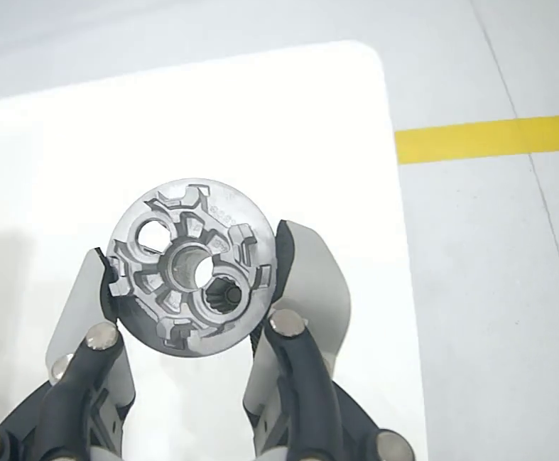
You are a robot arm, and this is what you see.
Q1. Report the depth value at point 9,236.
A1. 26.0 centimeters

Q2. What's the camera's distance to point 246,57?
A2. 30.4 centimeters

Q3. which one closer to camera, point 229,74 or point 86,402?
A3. point 86,402

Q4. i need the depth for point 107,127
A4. 28.8 centimeters

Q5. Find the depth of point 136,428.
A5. 21.7 centimeters

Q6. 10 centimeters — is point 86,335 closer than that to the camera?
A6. yes

